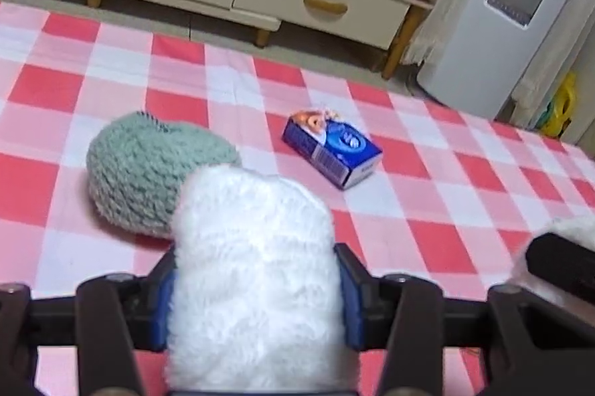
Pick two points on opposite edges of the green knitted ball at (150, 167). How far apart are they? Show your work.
Real size ≈ 7.6 cm
Edges: (103, 217), (192, 124)
Size in the image = √((192 − 103)² + (217 − 124)²) = 129 px
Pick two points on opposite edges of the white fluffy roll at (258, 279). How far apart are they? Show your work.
Real size ≈ 4.0 cm
Edges: (175, 278), (339, 280)
Size in the image = √((339 − 175)² + (280 − 278)²) = 164 px
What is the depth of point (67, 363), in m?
0.210
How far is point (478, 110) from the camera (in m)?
1.519
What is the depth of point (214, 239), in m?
0.119
